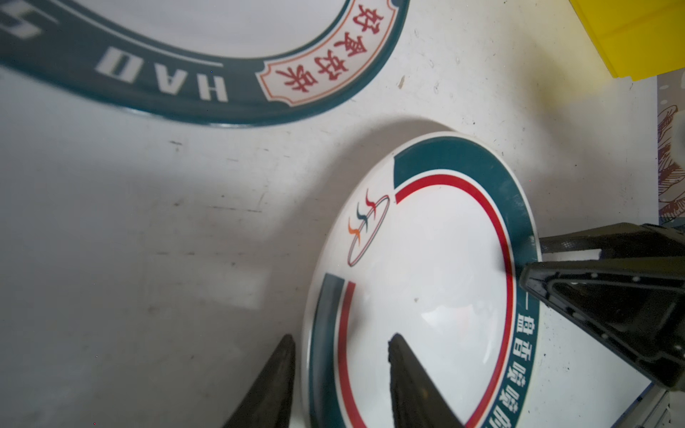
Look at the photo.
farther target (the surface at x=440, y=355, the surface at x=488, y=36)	the surface at x=488, y=36
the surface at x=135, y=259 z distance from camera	3 in
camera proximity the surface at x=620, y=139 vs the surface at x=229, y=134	the surface at x=229, y=134
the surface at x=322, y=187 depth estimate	4 in
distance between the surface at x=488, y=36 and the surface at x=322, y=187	7 in
